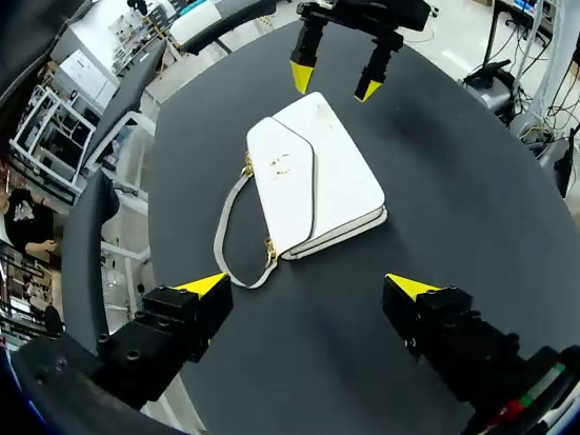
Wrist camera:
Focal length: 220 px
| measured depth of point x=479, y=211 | 21cm. |
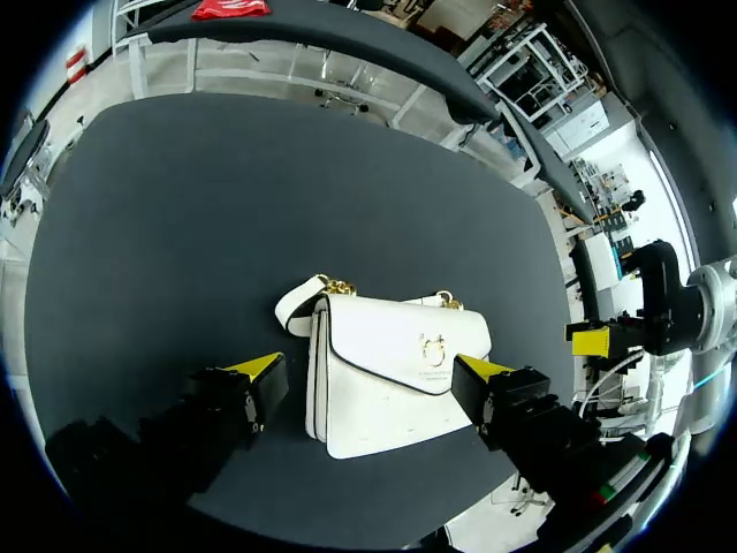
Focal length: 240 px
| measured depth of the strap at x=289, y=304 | 19cm. |
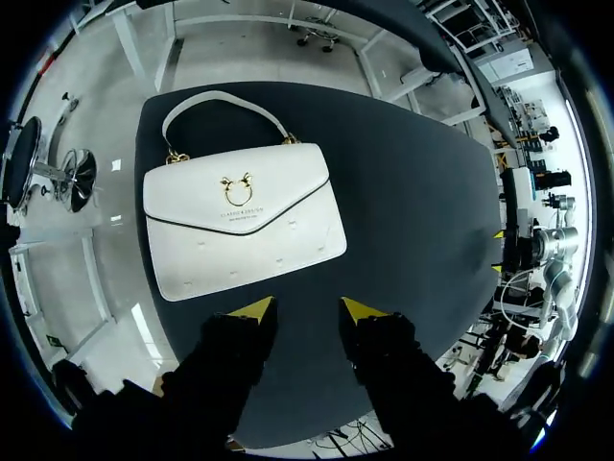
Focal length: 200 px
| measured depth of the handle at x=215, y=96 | 21cm. |
